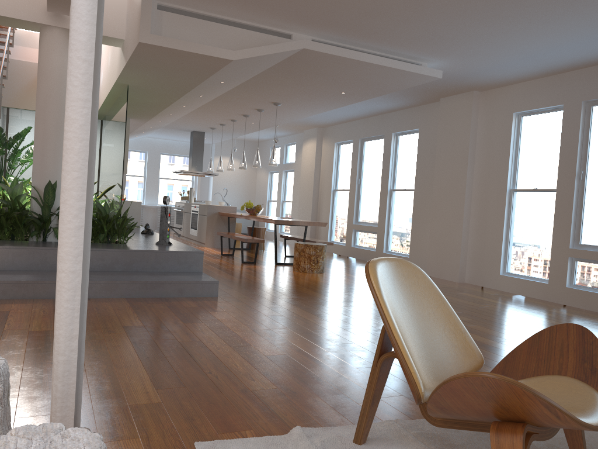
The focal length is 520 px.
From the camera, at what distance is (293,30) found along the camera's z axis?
5.31m

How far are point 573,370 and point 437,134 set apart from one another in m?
6.68

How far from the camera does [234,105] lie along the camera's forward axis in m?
8.64

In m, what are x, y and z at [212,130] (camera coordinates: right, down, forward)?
(-1.99, -2.15, 11.89)

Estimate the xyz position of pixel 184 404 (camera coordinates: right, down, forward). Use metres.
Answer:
(-0.51, 0.80, 2.29)

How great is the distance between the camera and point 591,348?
72.8 inches

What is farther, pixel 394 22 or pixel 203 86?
pixel 203 86

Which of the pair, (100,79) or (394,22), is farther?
(100,79)

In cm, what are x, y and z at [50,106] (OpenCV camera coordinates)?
(-256, -121, 533)

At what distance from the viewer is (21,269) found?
4741 millimetres

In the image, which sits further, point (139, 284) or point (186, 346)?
point (139, 284)

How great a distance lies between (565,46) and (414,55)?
59.9 inches

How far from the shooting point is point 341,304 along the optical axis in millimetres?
5010

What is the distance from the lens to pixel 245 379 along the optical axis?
268 centimetres

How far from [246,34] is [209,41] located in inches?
15.5

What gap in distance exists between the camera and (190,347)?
3183 millimetres

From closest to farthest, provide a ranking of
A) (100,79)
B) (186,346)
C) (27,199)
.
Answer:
1. (186,346)
2. (27,199)
3. (100,79)

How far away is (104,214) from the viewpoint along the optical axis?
570 centimetres

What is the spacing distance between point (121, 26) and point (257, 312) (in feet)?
11.4

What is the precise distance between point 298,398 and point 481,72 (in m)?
5.21

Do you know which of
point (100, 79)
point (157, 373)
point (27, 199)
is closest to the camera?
point (157, 373)

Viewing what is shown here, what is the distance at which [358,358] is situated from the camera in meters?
3.21

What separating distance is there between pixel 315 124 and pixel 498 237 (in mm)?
5319
